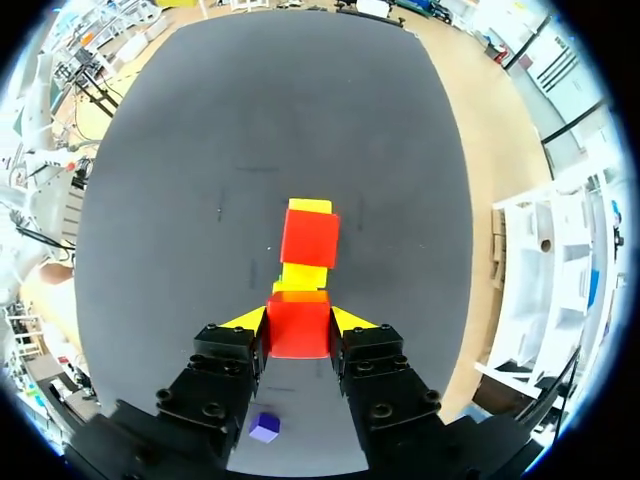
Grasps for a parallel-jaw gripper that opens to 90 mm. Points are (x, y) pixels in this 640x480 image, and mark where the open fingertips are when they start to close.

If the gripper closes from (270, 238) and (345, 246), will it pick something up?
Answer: Yes

